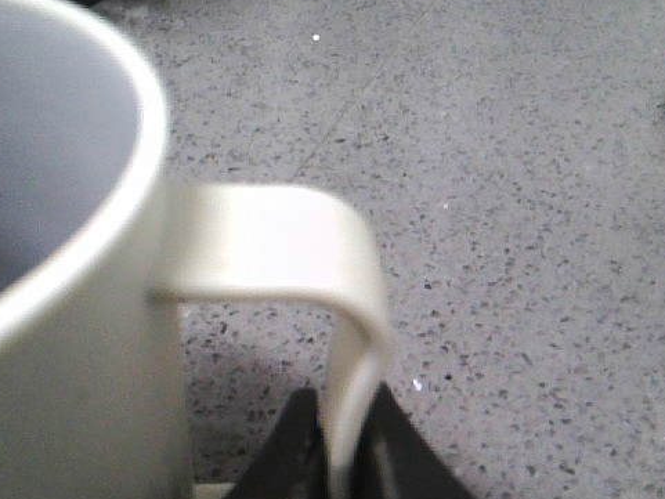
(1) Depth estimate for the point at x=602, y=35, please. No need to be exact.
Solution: 32 cm
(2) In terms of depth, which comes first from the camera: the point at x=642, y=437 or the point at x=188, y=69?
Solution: the point at x=642, y=437
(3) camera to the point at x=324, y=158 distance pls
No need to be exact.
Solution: 23 cm
